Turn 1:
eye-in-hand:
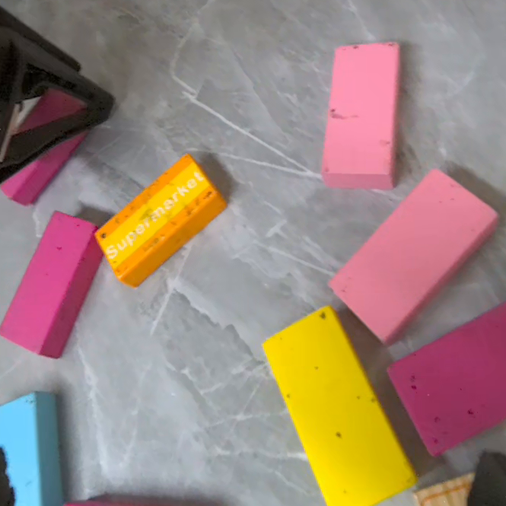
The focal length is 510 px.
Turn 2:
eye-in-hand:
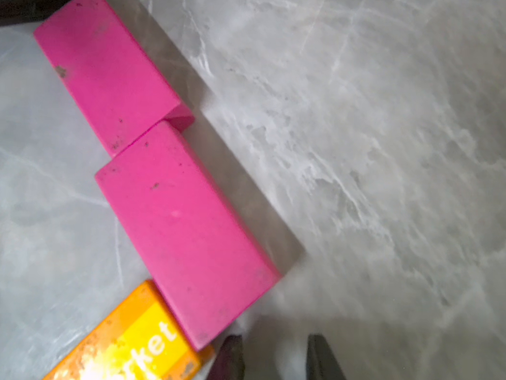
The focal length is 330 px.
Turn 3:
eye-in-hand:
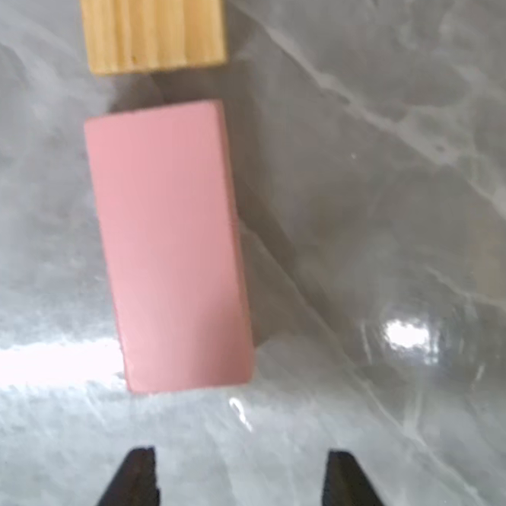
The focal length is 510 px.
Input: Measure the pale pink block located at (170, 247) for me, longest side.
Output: 6.0 cm
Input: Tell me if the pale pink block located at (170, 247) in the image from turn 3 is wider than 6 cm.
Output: no
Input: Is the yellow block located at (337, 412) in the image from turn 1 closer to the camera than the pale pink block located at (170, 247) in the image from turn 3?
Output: no
